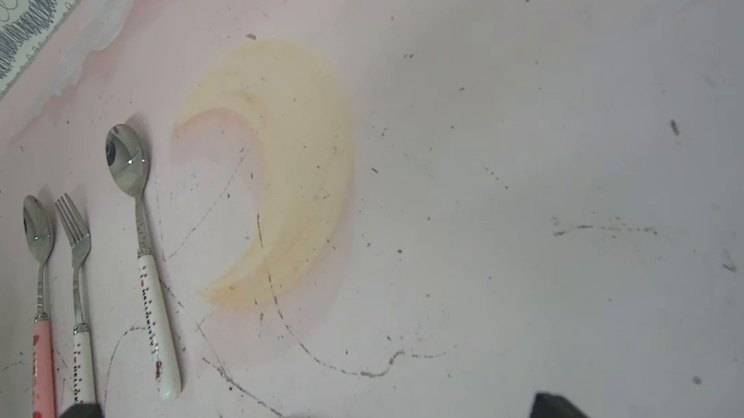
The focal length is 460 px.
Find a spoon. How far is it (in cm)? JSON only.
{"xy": [127, 157], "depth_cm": 32.5}
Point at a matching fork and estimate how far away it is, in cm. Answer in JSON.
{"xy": [72, 219], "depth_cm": 37.0}
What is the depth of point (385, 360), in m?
0.202
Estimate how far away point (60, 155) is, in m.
0.409
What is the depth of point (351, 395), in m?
0.208
